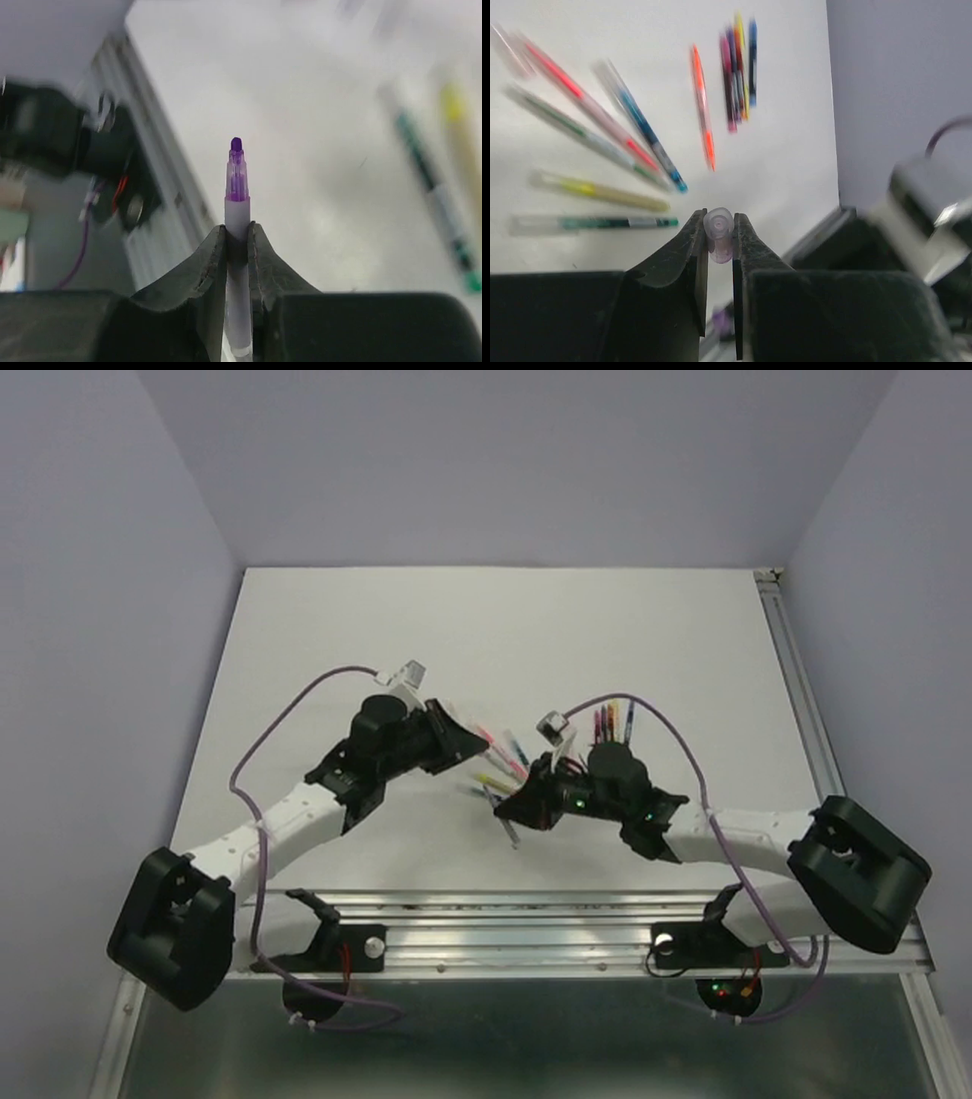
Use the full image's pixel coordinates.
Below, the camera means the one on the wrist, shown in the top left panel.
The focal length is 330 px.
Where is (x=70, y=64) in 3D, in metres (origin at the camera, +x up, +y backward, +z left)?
(0.208, -0.600, 0.306)

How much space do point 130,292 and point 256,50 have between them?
0.30 meters

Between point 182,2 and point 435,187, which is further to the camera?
point 182,2

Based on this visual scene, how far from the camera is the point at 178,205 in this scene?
36.1 centimetres

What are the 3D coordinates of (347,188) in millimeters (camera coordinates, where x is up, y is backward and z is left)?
(-5, -237, -77)

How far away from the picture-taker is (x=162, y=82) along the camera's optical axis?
454 mm

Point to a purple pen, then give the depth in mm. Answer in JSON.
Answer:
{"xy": [237, 205], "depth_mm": 139}

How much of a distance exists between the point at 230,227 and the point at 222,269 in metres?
0.02

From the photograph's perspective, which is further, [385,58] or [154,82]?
[154,82]

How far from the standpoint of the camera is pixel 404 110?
0.733 feet

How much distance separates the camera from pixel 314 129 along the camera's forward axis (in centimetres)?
26.9

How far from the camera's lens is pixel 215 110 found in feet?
1.18

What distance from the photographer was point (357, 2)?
27.5 centimetres

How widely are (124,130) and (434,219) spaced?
0.41 meters

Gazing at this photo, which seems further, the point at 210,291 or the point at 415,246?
the point at 415,246

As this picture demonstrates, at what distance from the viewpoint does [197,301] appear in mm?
68

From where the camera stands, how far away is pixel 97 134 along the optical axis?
1.361 feet

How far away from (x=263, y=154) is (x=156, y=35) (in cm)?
32.0
